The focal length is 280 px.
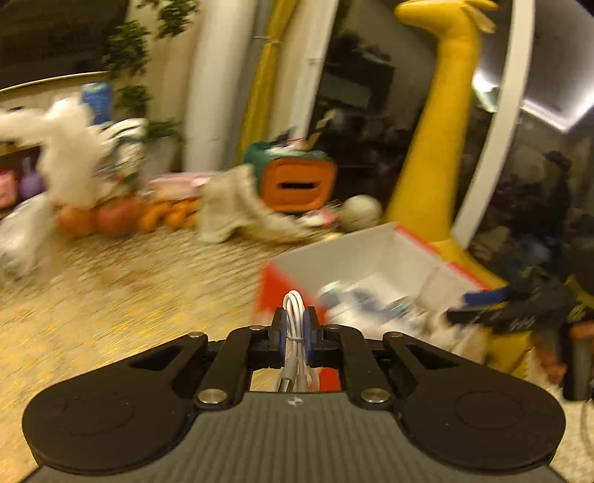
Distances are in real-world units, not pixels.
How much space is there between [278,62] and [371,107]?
1.013 metres

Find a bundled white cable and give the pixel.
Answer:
(294, 316)

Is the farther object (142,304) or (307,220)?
(307,220)

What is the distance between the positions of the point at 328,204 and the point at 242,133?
1.077 metres

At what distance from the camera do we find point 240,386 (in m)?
0.063

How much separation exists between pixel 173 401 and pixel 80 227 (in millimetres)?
498

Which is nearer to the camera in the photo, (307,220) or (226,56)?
(307,220)

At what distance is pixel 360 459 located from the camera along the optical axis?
41 millimetres

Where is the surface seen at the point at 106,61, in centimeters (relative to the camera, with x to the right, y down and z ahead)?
(-102.5, -101.6, 99.2)

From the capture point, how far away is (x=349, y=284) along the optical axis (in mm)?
462

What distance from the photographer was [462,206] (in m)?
1.050

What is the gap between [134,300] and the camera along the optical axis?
1.103 ft

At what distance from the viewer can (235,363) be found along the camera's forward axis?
0.075m

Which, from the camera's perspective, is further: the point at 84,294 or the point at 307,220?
the point at 307,220

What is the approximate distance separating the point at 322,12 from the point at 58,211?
1.635 m

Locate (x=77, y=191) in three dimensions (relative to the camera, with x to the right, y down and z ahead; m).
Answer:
(-0.350, -0.091, 0.339)

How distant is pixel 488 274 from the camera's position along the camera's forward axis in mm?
703

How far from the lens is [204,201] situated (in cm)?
53.8
